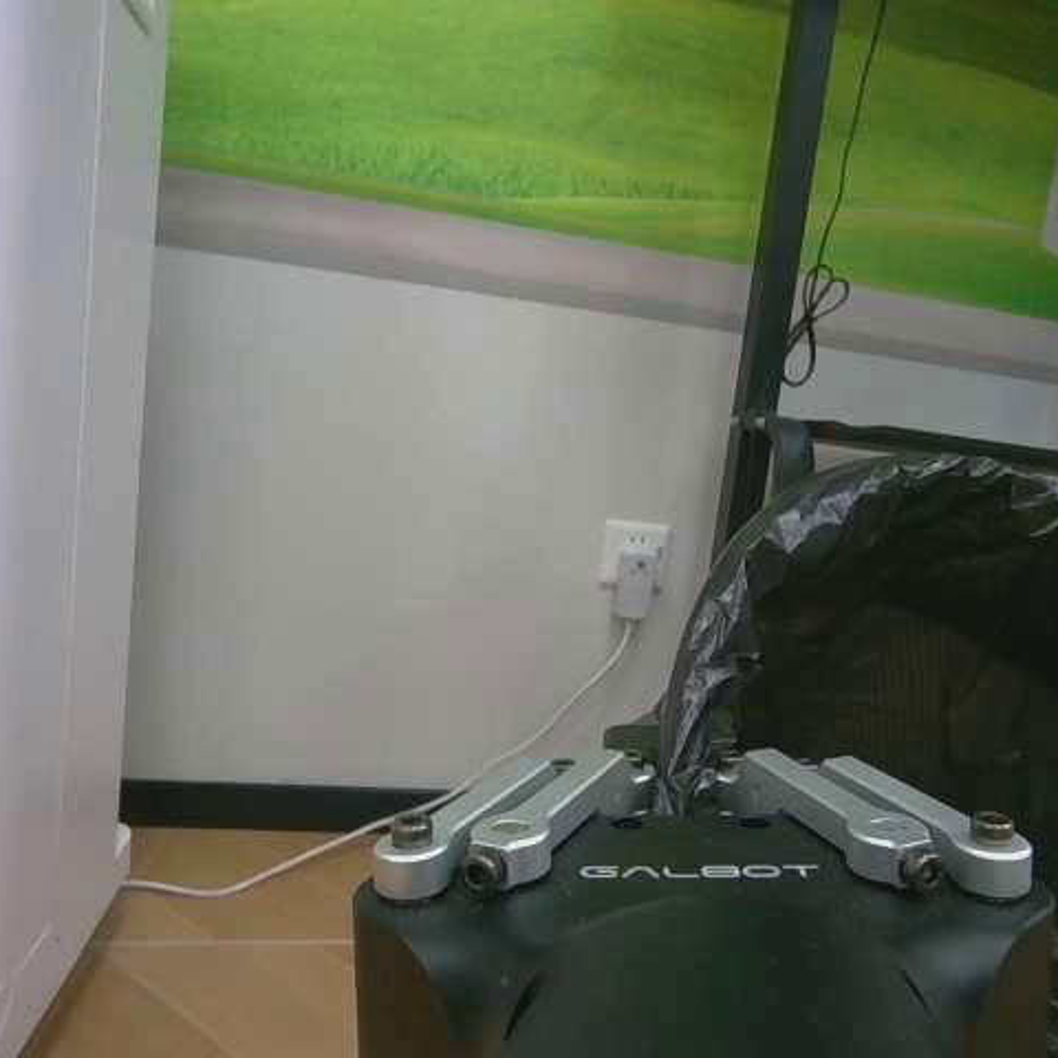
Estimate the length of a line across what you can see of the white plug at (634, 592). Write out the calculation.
True size ≈ 9.6 cm
Opposite edges: (630, 620), (641, 546)
Size in pixels = √((641 − 630)² + (620 − 546)²) = 75 px
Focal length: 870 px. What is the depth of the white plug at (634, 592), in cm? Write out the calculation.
Depth = focal length × true size / size in pixels = 870 × 9.6 / 75 = 111.4 cm
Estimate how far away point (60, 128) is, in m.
0.533
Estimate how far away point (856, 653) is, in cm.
27.9
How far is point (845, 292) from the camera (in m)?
1.133
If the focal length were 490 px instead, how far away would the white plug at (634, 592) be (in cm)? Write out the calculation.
Depth = focal length × true size / size in pixels = 490 × 9.6 / 75 = 62.7 cm
